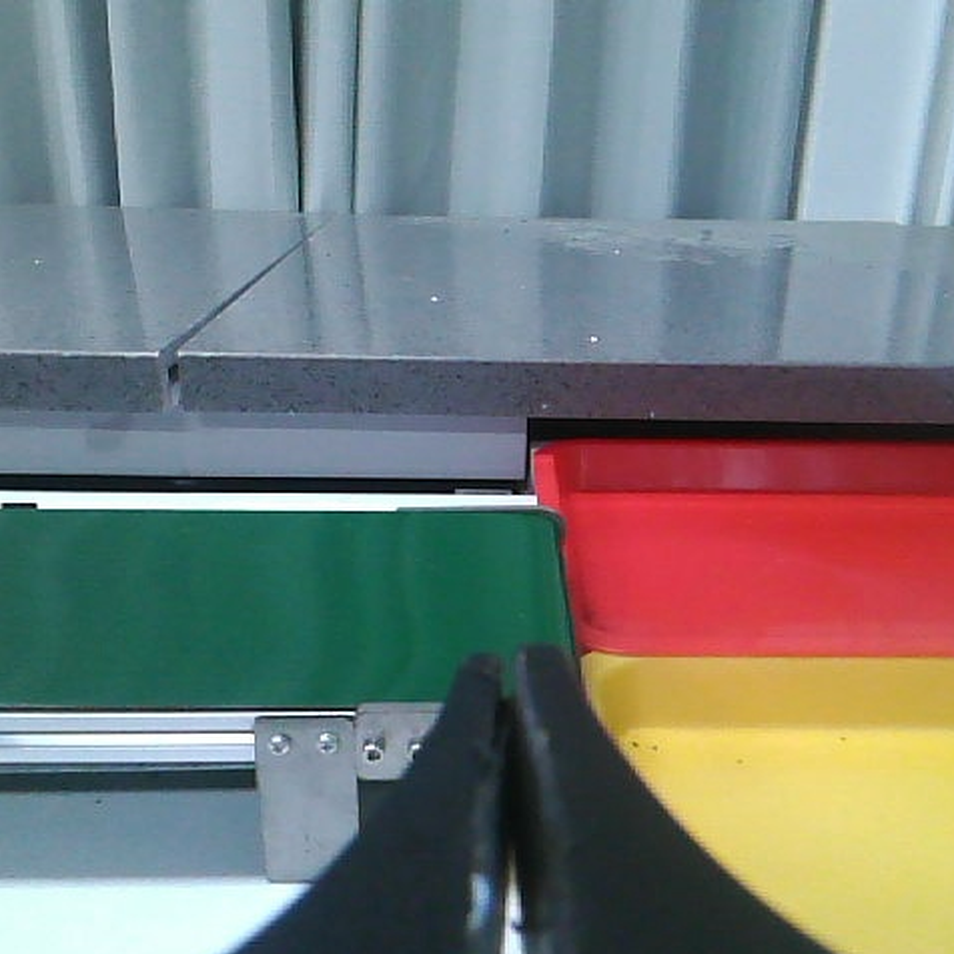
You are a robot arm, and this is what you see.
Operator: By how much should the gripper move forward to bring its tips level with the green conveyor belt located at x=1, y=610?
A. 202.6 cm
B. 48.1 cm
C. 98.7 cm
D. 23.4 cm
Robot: D. 23.4 cm
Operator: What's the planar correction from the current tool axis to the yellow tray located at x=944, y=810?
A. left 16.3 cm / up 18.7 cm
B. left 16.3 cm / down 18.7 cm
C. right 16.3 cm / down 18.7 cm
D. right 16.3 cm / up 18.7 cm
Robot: C. right 16.3 cm / down 18.7 cm
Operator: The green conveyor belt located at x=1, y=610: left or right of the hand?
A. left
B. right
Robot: A. left
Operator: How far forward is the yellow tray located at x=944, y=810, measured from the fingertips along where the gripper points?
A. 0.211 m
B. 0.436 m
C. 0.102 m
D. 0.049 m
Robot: A. 0.211 m
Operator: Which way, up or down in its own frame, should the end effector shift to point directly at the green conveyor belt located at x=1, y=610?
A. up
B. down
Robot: B. down
